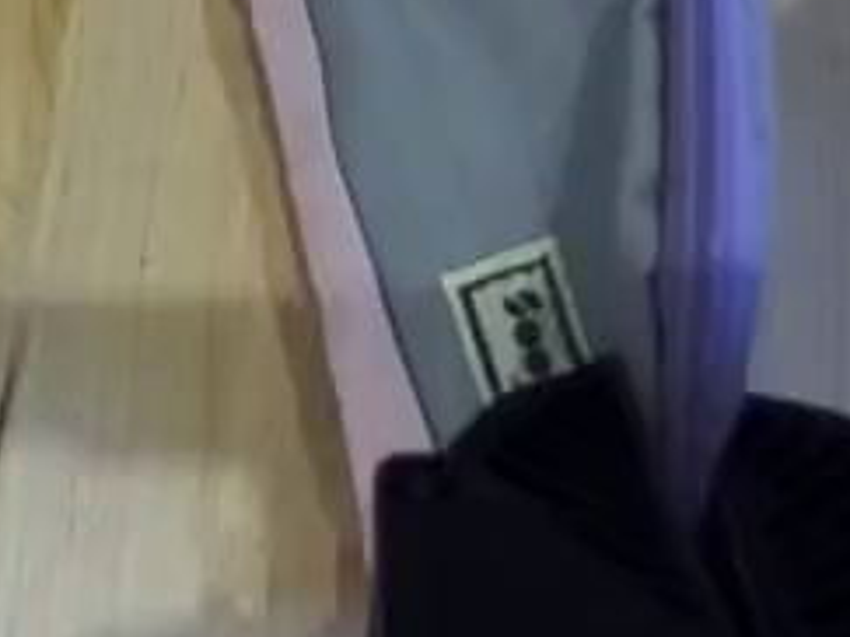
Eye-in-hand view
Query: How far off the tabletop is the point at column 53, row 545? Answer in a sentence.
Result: Its height is 0.0 cm.
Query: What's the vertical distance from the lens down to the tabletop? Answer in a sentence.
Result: It's 25.8 cm up.
